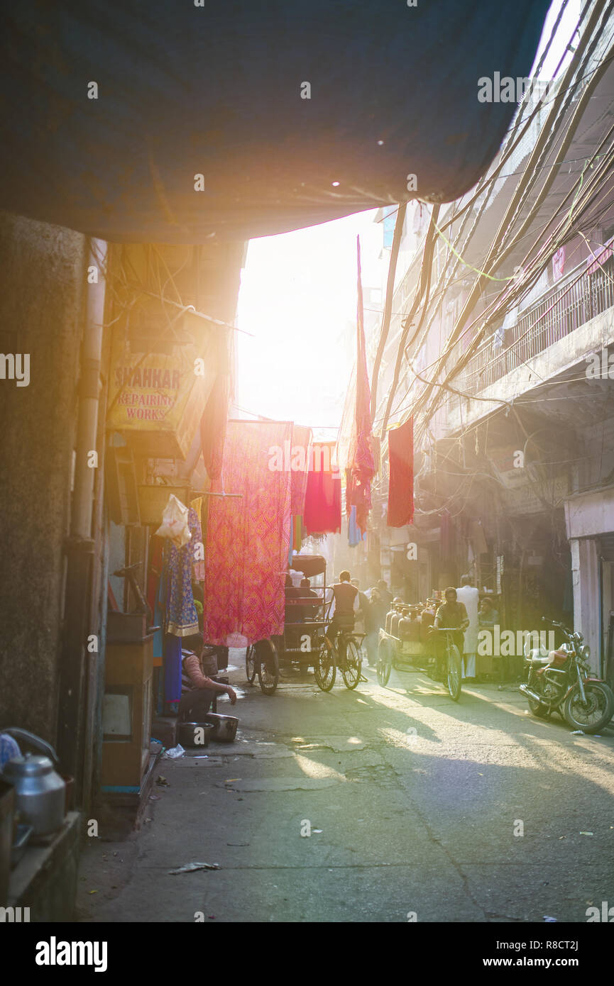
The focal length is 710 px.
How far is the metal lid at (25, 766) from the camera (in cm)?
326.2
